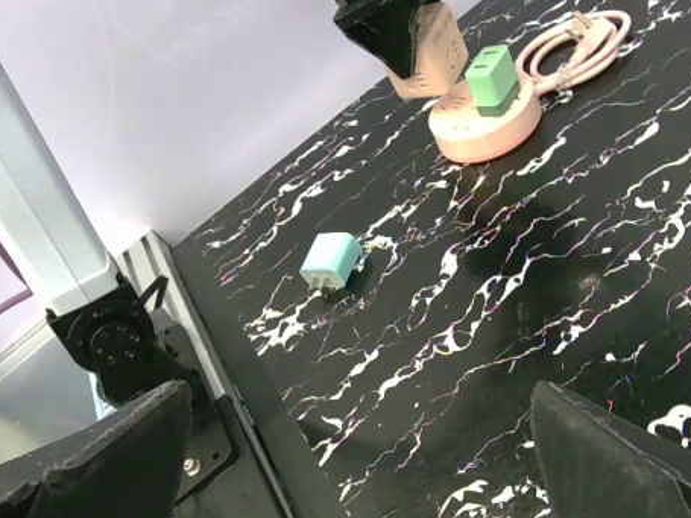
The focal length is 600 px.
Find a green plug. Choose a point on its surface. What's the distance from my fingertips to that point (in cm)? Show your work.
Where the fingertips would meet: at (358, 398), depth ~ 14.9 cm
Green plug: at (492, 75), depth ~ 49.8 cm
Forward = object depth - fingertip depth = 49.8 - 14.9 = 34.9 cm
Right of the fingertips ~ 10.9 cm
Down from the fingertips ~ -22.6 cm
Distance = sqrt(forward**2 + right**2 + down**2) = sqrt(34.9**2 + 10.9**2 + (-22.6)**2) = 43.0 cm
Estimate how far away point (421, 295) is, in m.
0.48
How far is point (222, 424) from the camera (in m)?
0.49
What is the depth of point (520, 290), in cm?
43.9
